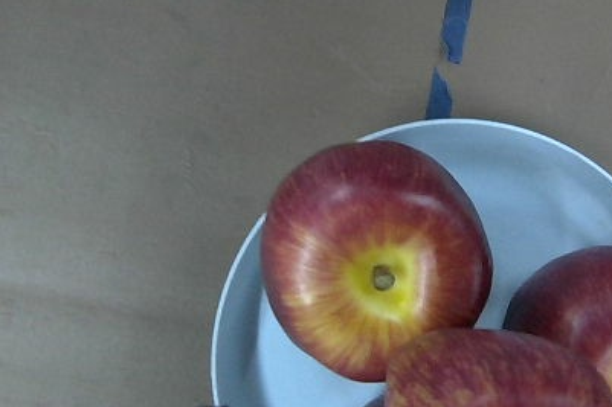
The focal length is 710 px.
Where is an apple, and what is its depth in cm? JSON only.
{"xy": [374, 241], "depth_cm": 20.7}
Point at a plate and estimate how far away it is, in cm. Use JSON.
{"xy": [547, 201], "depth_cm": 27.6}
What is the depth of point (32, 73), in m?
0.27
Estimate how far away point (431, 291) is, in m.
0.21
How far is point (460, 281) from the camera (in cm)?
21.1
